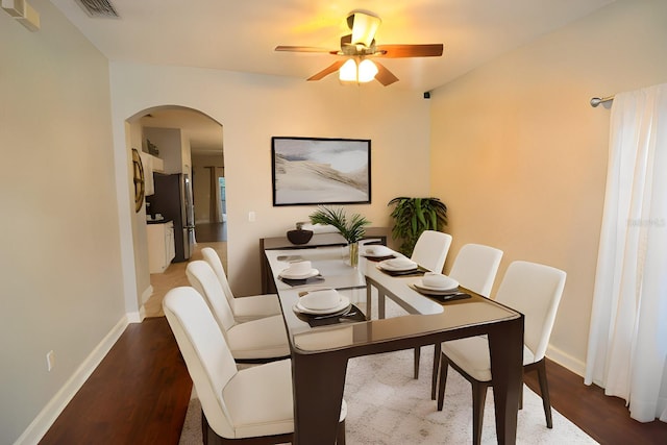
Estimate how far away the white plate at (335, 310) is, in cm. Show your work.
Opposite edges: (296, 311), (350, 302)
Actual span ≈ 24.3 cm
Span in pixels = √((350 − 296)² + (311 − 302)²) = 55 px
Focal length ≈ 350 px
Distance from the camera = focal length × actual span ÷ span in pixels = 350 × 24.3 ÷ 55 = 154.6 cm
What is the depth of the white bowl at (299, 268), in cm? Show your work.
Opposite edges: (283, 271), (312, 268)
Actual span ≈ 17.6 cm
Span in pixels = √((312 − 283)² + (271 − 268)²) = 29 px
Distance from the camera = focal length × actual span ÷ span in pixels = 350 × 17.6 ÷ 29 = 212.4 cm
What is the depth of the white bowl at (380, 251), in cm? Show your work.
Opposite edges: (364, 251), (393, 251)
Actual span ≈ 23.0 cm
Span in pixels = 393 − 364 = 29 px
Distance from the camera = focal length × actual span ÷ span in pixels = 350 × 23.0 ÷ 29 = 277.6 cm
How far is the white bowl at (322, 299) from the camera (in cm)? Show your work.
Opposite edges: (298, 303), (341, 298)
Actual span ≈ 19.9 cm
Span in pixels = √((341 − 298)² + (303 − 298)²) = 43 px
Distance from the camera = focal length × actual span ÷ span in pixels = 350 × 19.9 ÷ 43 = 162.0 cm
